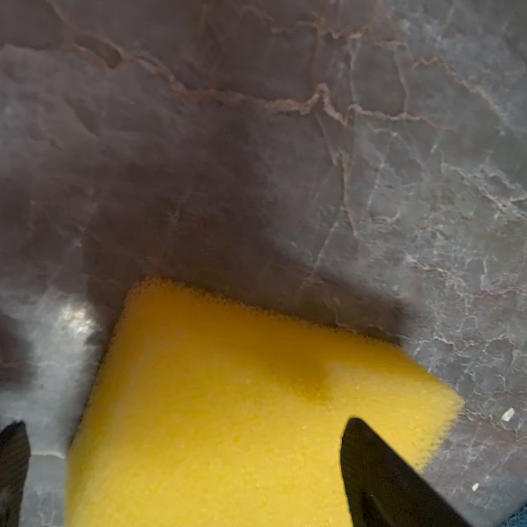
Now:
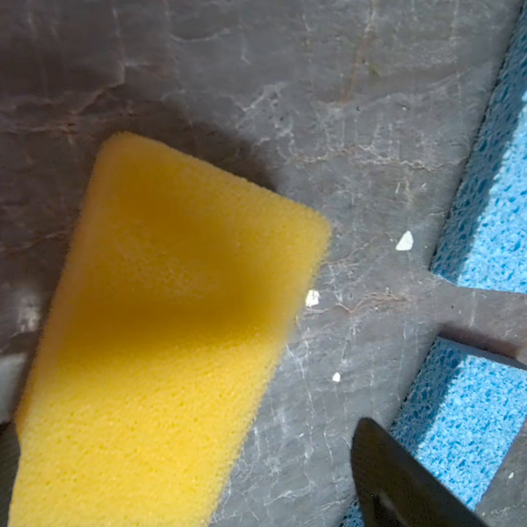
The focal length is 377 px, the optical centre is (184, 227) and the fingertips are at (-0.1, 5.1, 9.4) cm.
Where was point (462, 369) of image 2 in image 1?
out of view
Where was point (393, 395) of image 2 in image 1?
[489, 525]
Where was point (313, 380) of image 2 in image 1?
[464, 480]
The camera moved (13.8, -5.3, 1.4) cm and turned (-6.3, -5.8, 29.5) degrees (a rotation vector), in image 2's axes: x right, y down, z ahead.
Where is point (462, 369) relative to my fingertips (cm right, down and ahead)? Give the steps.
Match in image 1: out of view, so can't triangulate
Depth ≈ 17.2 cm
Right of the camera ≈ 12.7 cm
Down from the camera ≈ 6.1 cm
From the fingertips = (right, down, depth) - fingertips = (12.7, 6.1, 17.2) - (-0.1, 5.1, 9.4) = (12.8, 1.0, 7.8) cm
Between the fingers? no
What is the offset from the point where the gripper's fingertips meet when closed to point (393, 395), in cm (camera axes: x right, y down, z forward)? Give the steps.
Match in image 1: (489, 525)
Lens distortion: small
With the camera's turn undone = (489, 525) rotated by (6.3, 5.8, -29.5) degrees = (644, 291)
Parallax in x = 644 - 393 = 251 px
Pixels from centre = 644 - 184 = 460 px
Depth = (focal length · move right - pixels from centre · move ahead) / parallax = (377 · 13.8 - 460 · 1.4) / 251 = (5202.6 - 644) / 251 = 4558.6 / 251 = 18.2 cm
Right of the camera ≈ 10.1 cm
Down from the camera ≈ 7.6 cm
From the fingertips = (right, down, depth) - fingertips = (10.1, 7.6, 18.2) - (-0.1, 5.1, 9.4) = (10.2, 2.5, 8.8) cm
Between the fingers? no
